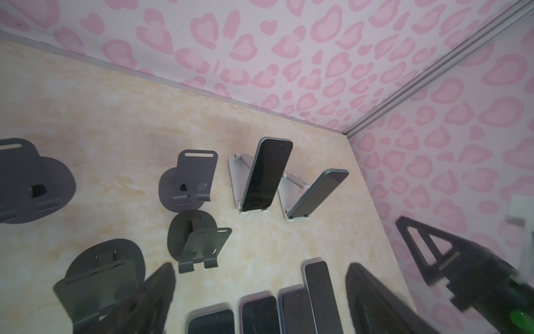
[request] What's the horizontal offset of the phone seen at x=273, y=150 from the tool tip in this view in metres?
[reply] 0.022 to the right
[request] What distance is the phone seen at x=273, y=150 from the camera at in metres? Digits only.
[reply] 0.322
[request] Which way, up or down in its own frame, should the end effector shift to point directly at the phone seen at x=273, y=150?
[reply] down
